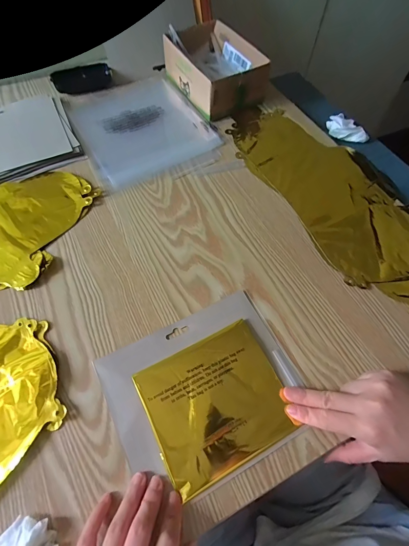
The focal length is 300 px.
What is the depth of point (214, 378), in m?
0.31
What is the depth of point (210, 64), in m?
0.53
